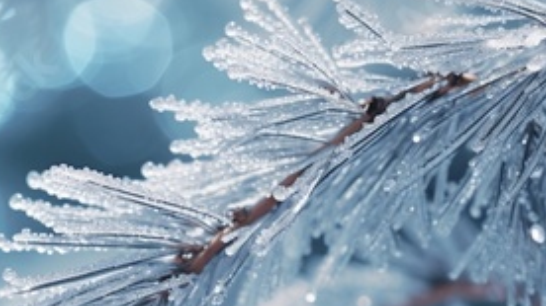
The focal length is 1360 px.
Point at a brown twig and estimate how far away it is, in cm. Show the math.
Pixel: (268, 204)
Edge pixels: (181, 267), (457, 74)
Apparent span = √((457 − 181)² + (267 − 74)²) = 337 px
Real span ≈ 7.1 cm
Depth = focal length × real span / apparent span = 1360 × 7.1 / 337 = 28.7 cm
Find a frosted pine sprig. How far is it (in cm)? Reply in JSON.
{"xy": [109, 293], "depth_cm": 28.5}
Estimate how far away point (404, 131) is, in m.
0.28
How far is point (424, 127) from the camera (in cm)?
28.2
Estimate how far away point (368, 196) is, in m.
0.29
